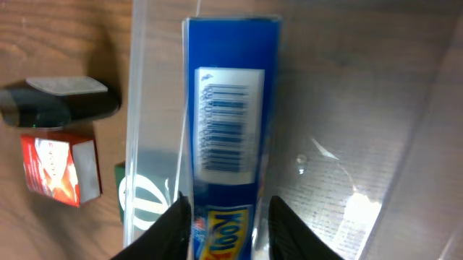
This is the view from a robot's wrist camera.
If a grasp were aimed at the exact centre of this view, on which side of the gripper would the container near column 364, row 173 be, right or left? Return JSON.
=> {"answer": "right"}
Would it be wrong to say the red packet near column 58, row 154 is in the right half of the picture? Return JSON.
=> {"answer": "yes"}
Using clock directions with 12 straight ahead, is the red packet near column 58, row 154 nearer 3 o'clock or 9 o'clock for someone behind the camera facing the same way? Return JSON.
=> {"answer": "9 o'clock"}
